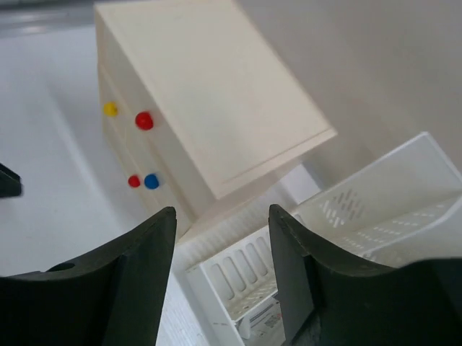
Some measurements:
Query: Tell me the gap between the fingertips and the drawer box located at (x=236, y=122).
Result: 0.144 m.
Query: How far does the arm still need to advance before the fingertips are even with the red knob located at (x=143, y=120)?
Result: 0.141 m.
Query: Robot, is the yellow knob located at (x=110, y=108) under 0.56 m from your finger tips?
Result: Yep.
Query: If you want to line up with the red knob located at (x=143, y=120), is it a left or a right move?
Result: Left.
